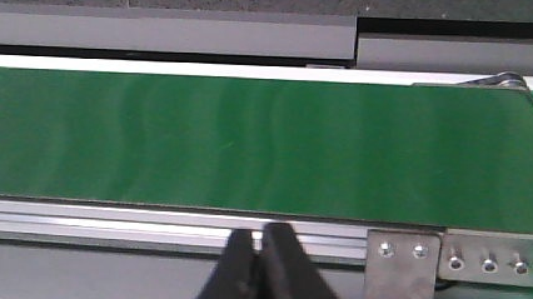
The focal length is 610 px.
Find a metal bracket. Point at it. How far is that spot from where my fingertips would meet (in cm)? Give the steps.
Where the fingertips would meet: pixel (270, 273), depth ~ 11.7 cm
Metal bracket: pixel (402, 255), depth ~ 29.5 cm
Forward = object depth - fingertip depth = 29.5 - 11.7 = 17.8 cm
Right of the fingertips ~ 6.7 cm
Down from the fingertips ~ 4.0 cm
Straight-line distance = sqrt(forward**2 + right**2 + down**2) = sqrt(17.8**2 + 6.7**2 + 4.0**2) = 19.4 cm
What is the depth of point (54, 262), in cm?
37.6
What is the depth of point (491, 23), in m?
0.58
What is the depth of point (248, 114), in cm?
38.9
